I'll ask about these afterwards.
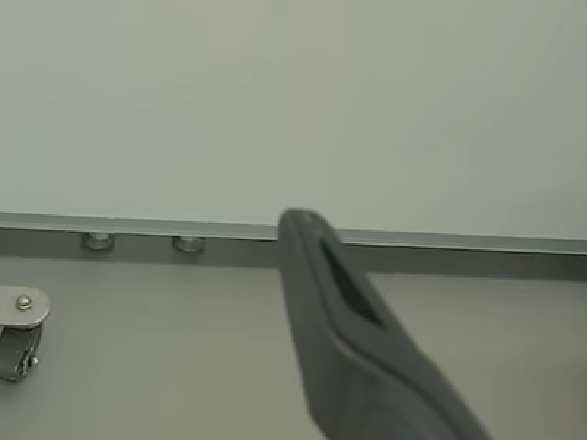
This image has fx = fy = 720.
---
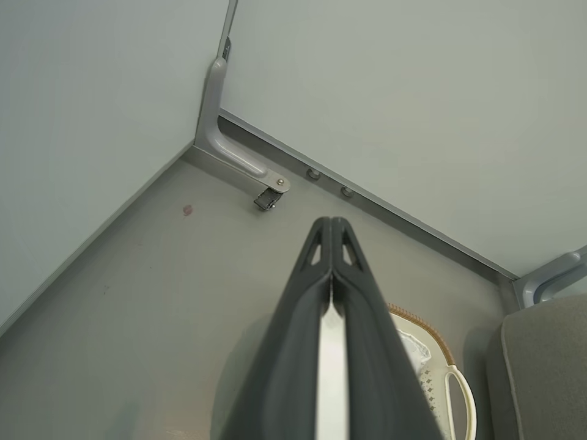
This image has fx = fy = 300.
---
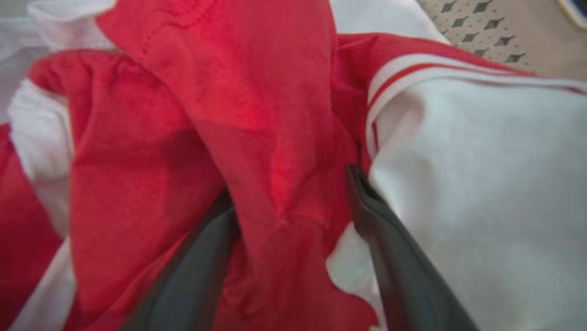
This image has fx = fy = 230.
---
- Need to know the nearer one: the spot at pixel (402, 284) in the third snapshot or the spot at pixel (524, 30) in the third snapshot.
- The spot at pixel (402, 284) in the third snapshot.
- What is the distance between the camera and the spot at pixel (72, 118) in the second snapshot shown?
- Depth: 27.4 centimeters.
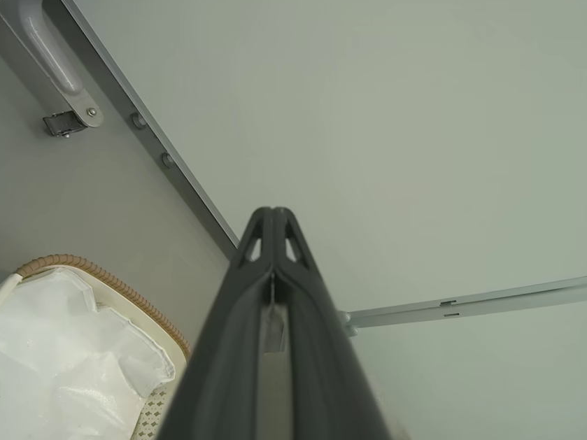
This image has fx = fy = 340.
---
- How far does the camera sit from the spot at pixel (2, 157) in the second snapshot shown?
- Depth: 22.7 centimeters.
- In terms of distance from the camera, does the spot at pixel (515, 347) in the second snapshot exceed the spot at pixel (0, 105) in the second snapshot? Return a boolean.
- True
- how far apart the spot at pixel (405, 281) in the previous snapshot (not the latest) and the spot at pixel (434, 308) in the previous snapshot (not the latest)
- Around 1.1 centimeters.
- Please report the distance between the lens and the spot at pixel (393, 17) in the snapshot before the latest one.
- Looks like 16.2 centimeters.
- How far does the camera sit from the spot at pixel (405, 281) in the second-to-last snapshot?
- Estimated at 8.0 centimeters.
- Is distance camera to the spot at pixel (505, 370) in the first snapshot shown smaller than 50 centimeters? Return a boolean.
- False
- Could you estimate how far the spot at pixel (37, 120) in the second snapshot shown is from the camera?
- It's roughly 24.0 centimeters from the lens.
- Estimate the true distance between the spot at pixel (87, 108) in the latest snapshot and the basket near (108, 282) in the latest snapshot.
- The distance is about 29.7 centimeters.
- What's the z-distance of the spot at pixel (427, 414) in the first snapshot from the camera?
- I'd estimate 7.9 centimeters.
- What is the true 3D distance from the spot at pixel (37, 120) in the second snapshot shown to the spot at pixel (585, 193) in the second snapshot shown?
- ~89.4 centimeters
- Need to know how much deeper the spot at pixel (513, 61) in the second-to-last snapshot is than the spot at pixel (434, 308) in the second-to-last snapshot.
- It's 6.5 centimeters farther away.
